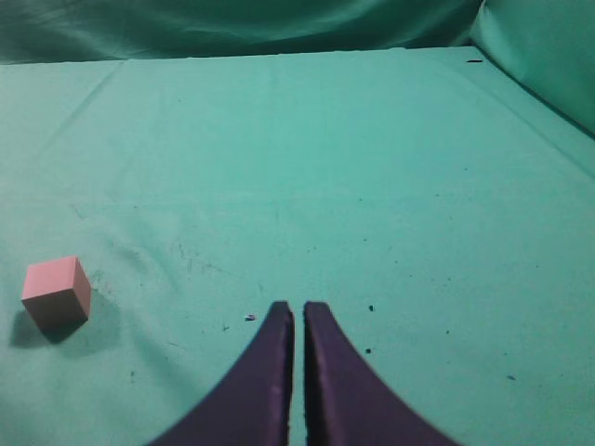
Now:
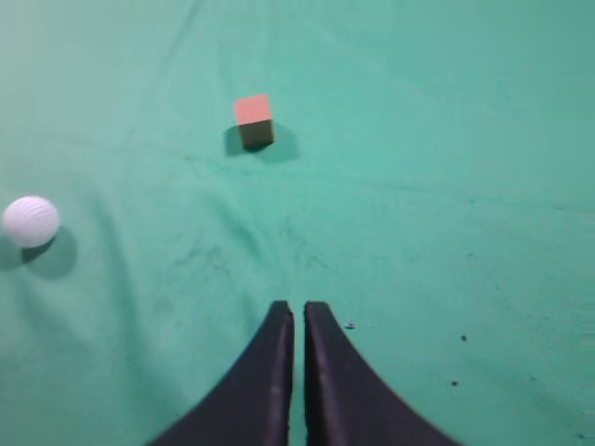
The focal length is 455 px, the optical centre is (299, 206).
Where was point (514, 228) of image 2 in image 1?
[404, 214]
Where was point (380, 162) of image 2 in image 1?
[272, 182]
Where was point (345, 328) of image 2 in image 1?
[246, 320]
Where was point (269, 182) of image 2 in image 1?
[159, 210]
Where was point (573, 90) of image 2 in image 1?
[433, 118]
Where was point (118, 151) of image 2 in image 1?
out of view
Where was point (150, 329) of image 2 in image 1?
[6, 361]
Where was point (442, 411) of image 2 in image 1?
hidden
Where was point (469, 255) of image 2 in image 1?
[366, 240]
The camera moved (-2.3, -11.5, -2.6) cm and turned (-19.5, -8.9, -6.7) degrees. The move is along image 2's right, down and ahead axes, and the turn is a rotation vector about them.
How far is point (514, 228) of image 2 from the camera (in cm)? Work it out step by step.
In image 1: (404, 214)
Lens distortion: small
With the camera's turn undone = (404, 214) rotated by (19.5, 8.9, 6.7) degrees = (498, 68)
Parallax in y = 68 - 228 = -160 px
Pixels from centre = 68 - 206 = -138 px
Depth = (focal length · move down - pixels from centre · move ahead) / parallax = (455 · (-11.5) - (-138) · (-2.6)) / (-160) = (-5232.5 - 358.8) / (-160) = -5591.3 / (-160) = 34.9 cm
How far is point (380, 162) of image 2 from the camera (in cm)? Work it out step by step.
In image 1: (272, 182)
Lens distortion: small
With the camera's turn undone = (272, 182) rotated by (19.5, 8.9, 6.7) degrees = (357, 18)
Parallax in y = 18 - 162 = -144 px
Pixels from centre = 18 - 206 = -188 px
Depth = (focal length · move down - pixels from centre · move ahead) / parallax = (455 · (-11.5) - (-188) · (-2.6)) / (-144) = (-5232.5 - 488.8) / (-144) = -5721.3 / (-144) = 39.7 cm
